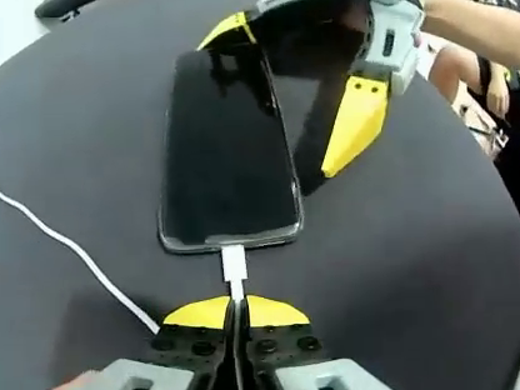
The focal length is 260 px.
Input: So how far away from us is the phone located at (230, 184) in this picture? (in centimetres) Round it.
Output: Around 14 cm.
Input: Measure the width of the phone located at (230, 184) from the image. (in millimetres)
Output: My estimate is 73 mm.
